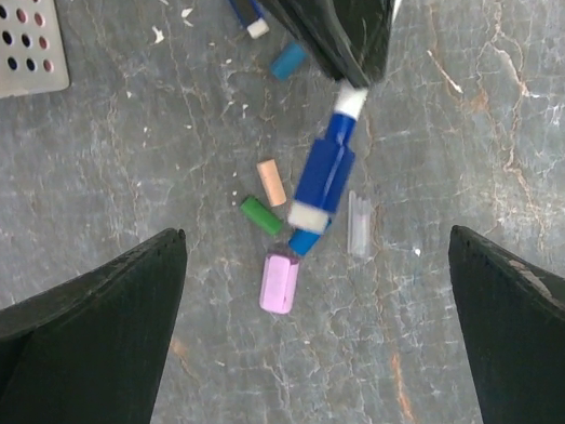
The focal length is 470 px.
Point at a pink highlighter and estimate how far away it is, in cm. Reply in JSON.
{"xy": [281, 265], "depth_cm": 31.6}
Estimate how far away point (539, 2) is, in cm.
27.5
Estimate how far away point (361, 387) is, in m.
0.344
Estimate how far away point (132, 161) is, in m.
0.335
